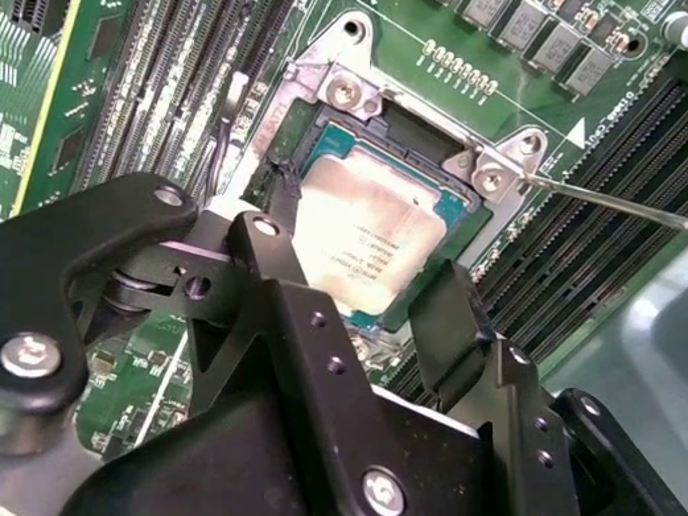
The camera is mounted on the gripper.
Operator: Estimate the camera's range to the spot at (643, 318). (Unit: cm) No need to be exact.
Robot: ~17 centimeters
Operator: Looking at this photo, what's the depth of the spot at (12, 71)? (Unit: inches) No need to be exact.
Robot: ~5 inches
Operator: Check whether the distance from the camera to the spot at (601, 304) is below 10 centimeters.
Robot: no
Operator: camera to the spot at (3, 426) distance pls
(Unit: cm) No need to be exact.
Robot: ~6 centimeters
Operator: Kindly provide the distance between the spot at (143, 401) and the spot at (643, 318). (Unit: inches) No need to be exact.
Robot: ~7 inches
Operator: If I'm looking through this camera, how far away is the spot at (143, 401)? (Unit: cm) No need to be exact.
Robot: ~20 centimeters
